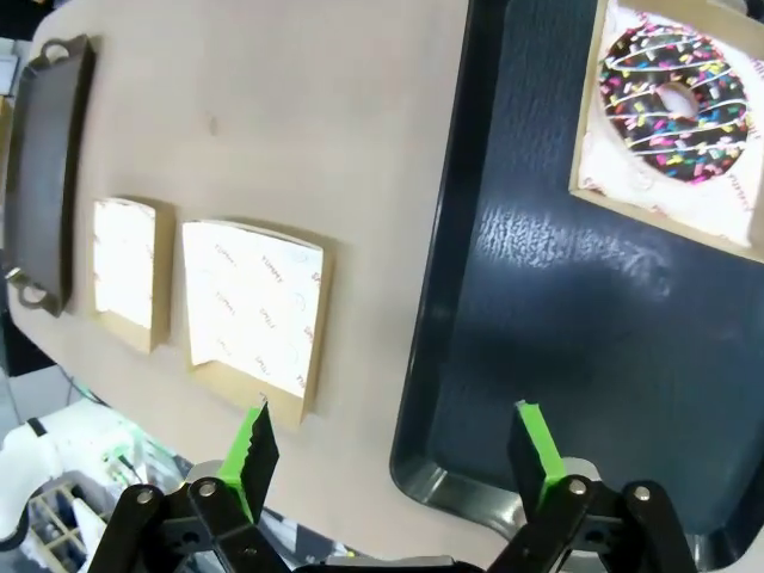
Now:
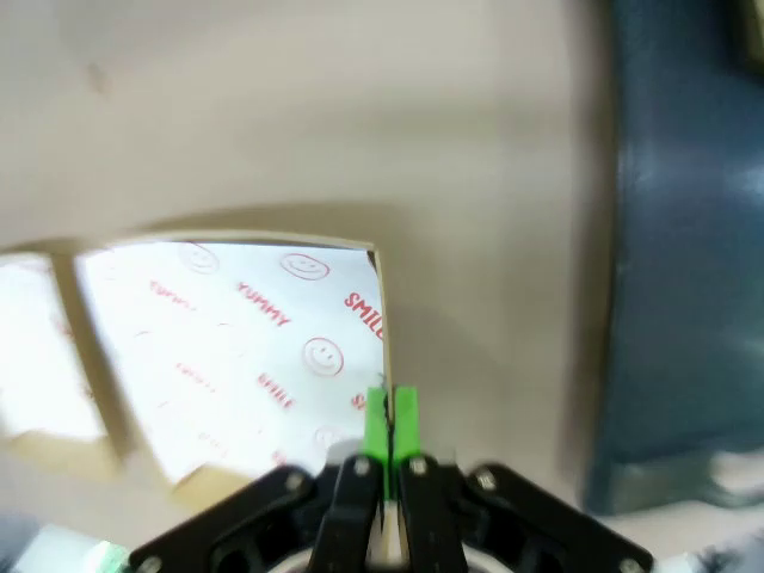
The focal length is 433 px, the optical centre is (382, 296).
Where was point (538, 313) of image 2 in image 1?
[397, 330]
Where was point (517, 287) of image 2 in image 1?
[386, 309]
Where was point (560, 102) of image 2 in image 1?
[433, 201]
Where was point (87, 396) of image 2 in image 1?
[150, 299]
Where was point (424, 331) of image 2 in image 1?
[331, 319]
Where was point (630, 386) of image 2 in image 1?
[451, 404]
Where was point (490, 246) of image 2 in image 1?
[375, 279]
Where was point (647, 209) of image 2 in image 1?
[475, 282]
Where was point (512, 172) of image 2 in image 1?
[395, 239]
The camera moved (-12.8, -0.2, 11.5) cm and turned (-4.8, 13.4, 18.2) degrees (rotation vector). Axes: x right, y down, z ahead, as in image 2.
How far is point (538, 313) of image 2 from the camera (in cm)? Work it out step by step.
In image 1: (397, 330)
Lens distortion: small
With the camera's turn undone = (397, 330) rotated by (4.8, -13.4, -18.2) degrees = (301, 304)
Disparity in x = 301 - 538 = -237 px
Pixels from centre = 301 - 382 = -81 px
Depth = (focal length * move right - pixels from centre * move ahead) / disparity = (433 * (-12.8) - (-81) * 11.5) / (-237) = (-5542.4 - (-931.5)) / (-237) = -4610.9 / (-237) = 19.5 cm
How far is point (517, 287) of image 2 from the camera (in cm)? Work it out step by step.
In image 1: (386, 309)
Lens distortion: small
With the camera's turn undone = (386, 309) rotated by (4.8, -13.4, -18.2) degrees = (283, 287)
Disparity in x = 283 - 517 = -234 px
Pixels from centre = 283 - 382 = -99 px
Depth = (focal length * move right - pixels from centre * move ahead) / disparity = (433 * (-12.8) - (-99) * 11.5) / (-234) = (-5542.4 - (-1138.5)) / (-234) = -4403.9 / (-234) = 18.8 cm
